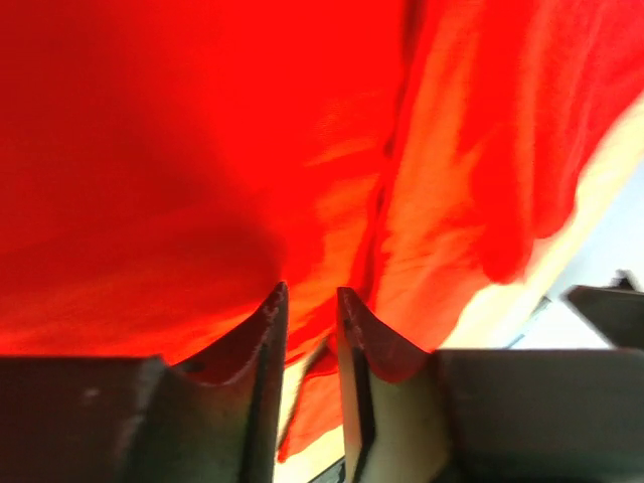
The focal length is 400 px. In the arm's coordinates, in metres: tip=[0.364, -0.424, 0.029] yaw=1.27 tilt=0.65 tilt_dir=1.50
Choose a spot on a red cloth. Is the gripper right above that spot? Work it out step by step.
Red cloth: at (202, 151)
Spot straight below the gripper: (299, 276)
Error right in the picture ≈ -0.027 m
Error up in the picture ≈ 0.063 m
Picture right, in the arm's axes = (cos(yaw), sin(yaw)) = (cos(1.27), sin(1.27)) = (0.296, 0.955)
Picture up, in the arm's axes = (-sin(yaw), cos(yaw)) = (-0.955, 0.296)
Move = error right * picture right + error up * picture up = -0.027 * (0.296, 0.955) + 0.063 * (-0.955, 0.296) = (-0.068, -0.007) m
New position = tip + move = (0.364, -0.424) + (-0.068, -0.007) = (0.296, -0.431) m
Distance to move = sqrt((-0.068)^2 + (-0.007)^2) = 0.068 m
Lined up (within 0.02 m)? 0.068 >= 0.02, so no
